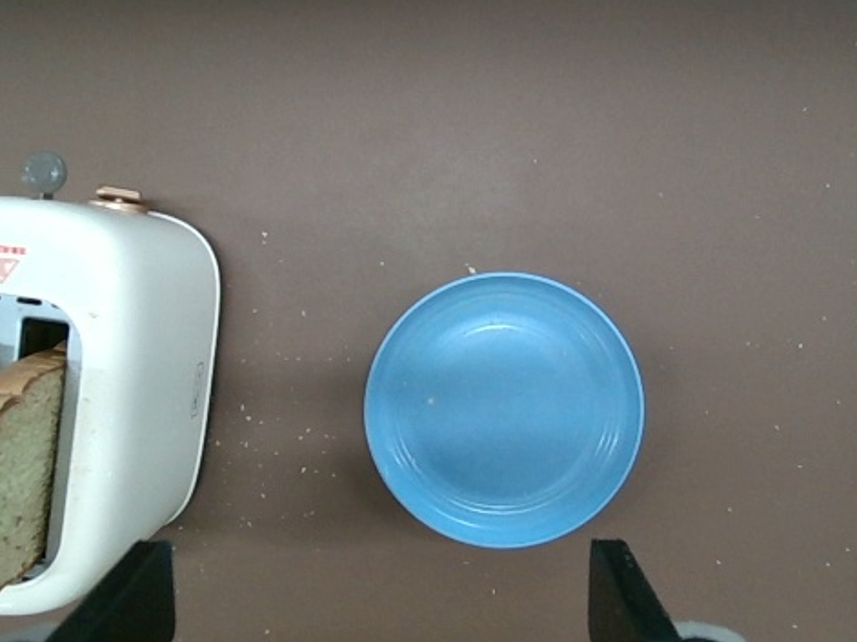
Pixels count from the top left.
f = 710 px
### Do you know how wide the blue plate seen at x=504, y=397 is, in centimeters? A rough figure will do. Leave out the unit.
20

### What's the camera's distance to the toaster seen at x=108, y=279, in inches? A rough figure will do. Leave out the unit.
14

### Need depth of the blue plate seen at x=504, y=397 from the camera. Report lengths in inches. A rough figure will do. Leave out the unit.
20

